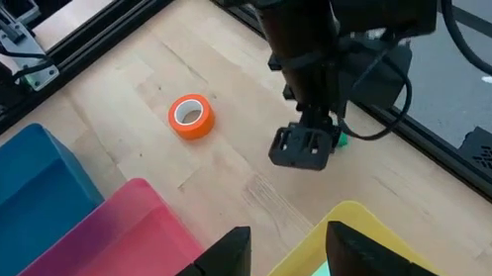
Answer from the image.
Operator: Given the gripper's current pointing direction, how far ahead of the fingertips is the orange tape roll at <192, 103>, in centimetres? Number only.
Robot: 37.4
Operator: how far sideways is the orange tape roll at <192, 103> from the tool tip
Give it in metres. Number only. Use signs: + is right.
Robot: -0.105
